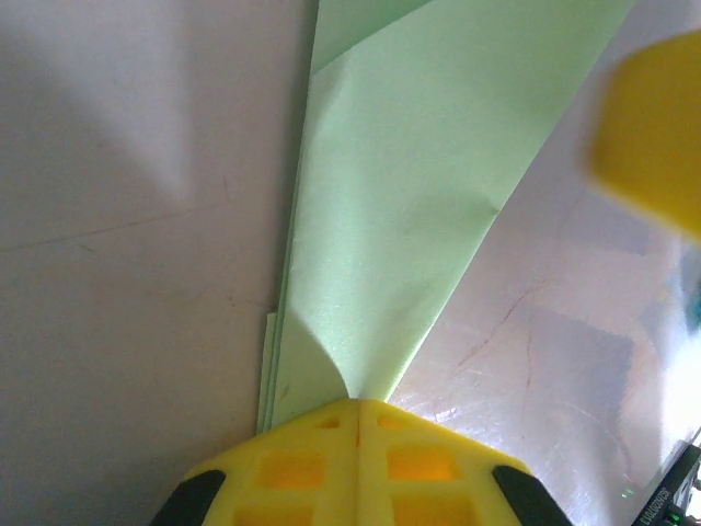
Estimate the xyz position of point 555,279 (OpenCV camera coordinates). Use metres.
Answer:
(0.067, 0.006, 0.141)

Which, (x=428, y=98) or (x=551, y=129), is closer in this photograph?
(x=428, y=98)

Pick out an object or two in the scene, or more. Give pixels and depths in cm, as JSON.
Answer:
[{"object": "paper", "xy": [405, 220], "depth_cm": 9.0}]

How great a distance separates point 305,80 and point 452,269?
0.057m

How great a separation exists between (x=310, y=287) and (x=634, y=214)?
0.154 m

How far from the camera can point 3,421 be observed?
0.179ft

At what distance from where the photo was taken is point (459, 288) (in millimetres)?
109

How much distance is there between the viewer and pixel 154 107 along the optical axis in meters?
0.057

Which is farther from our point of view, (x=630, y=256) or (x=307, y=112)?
(x=630, y=256)

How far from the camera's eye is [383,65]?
3.03 inches

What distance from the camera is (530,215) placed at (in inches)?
4.80

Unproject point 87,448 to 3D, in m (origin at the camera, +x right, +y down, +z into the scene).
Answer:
(-0.038, 0.027, 0.062)

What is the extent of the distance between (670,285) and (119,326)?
263 mm

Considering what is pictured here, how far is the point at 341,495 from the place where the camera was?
5.7 centimetres

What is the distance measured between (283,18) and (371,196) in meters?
0.034

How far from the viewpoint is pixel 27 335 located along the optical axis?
54 millimetres

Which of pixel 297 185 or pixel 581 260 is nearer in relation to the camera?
pixel 297 185

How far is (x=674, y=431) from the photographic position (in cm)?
32.1
